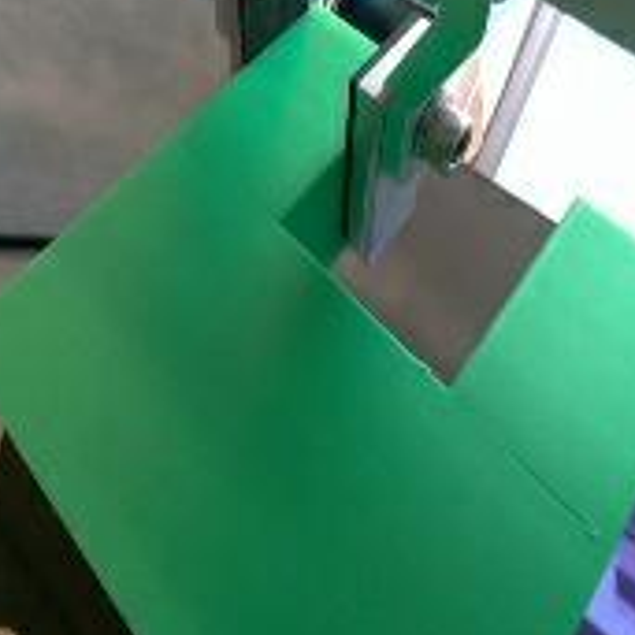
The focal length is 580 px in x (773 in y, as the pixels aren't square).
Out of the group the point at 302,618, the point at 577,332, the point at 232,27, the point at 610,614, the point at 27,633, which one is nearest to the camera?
the point at 302,618

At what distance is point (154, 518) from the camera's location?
89mm

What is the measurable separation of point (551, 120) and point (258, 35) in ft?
1.844

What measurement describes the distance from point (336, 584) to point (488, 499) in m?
0.026

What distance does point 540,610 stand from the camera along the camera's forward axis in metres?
0.086

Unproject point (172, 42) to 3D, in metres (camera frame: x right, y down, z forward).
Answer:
(-0.129, -0.184, 0.504)

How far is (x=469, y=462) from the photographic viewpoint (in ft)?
0.308

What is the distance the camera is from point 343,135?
0.124 metres

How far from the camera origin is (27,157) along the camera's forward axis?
34.6cm

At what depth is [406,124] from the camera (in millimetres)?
116

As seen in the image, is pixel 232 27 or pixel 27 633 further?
pixel 27 633

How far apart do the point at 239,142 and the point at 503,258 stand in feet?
1.508

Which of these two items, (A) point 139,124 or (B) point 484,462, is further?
(A) point 139,124

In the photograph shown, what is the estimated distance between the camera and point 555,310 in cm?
10.6

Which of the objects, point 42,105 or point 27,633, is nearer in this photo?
point 27,633

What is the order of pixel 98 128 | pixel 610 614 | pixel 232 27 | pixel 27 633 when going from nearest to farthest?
pixel 232 27
pixel 27 633
pixel 610 614
pixel 98 128

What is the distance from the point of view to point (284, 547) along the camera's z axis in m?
0.088

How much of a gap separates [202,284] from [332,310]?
0.079ft

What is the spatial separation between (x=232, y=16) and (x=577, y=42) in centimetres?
57.8

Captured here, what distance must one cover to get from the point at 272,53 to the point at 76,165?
29.2cm

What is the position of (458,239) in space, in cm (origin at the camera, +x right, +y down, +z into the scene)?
(13.4, -5.6, 55.8)

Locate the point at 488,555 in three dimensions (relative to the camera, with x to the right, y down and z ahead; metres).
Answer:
(0.025, 0.027, 0.089)

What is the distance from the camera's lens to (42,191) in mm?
351
